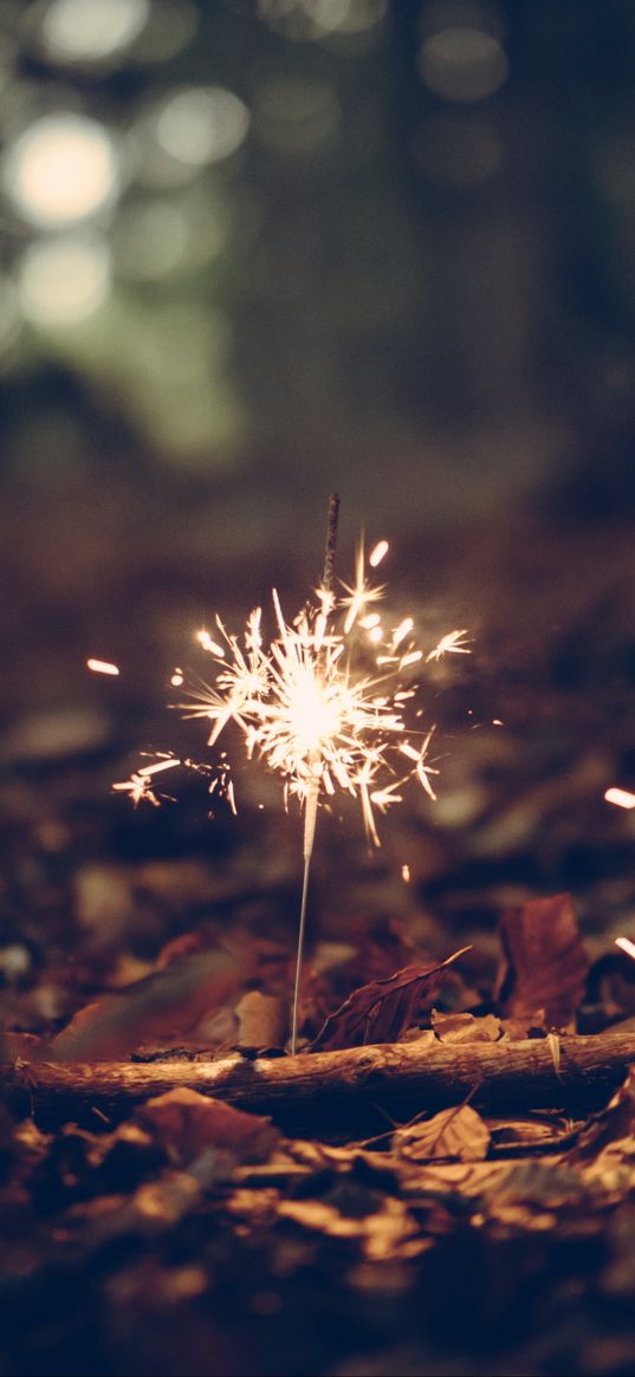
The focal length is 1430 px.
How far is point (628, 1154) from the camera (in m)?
0.327
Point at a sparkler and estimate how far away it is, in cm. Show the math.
Location: (324, 702)
Edge pixels: (291, 1045), (336, 500)
Size in the image = √((336 - 291)² + (1045 - 500)²) = 547 px
Actual size ≈ 17.3 cm
Distance = focal length · actual size / size in the image = 1430 · 17.3 / 547 = 45.2 cm
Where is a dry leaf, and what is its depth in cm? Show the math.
Location: (150, 1009)
Edge pixels: (51, 1058), (243, 966)
Size in the image = √((243 - 51)² + (1058 - 966)²) = 213 px
Actual size ≈ 6.2 cm
Distance = focal length · actual size / size in the image = 1430 · 6.2 / 213 = 41.6 cm
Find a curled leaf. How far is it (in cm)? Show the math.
Location: (383, 1007)
Edge pixels: (310, 1051), (468, 950)
Size in the image = √((468 - 310)² + (1051 - 950)²) = 188 px
Actual size ≈ 4.9 cm
Distance = focal length · actual size / size in the image = 1430 · 4.9 / 188 = 37.3 cm
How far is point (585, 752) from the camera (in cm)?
55.3
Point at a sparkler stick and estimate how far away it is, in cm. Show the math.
Location: (316, 783)
Edge pixels: (291, 1051), (336, 493)
Size in the image = √((336 - 291)² + (1051 - 493)²) = 560 px
Actual size ≈ 15.6 cm
Distance = focal length · actual size / size in the image = 1430 · 15.6 / 560 = 39.8 cm
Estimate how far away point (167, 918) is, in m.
0.503
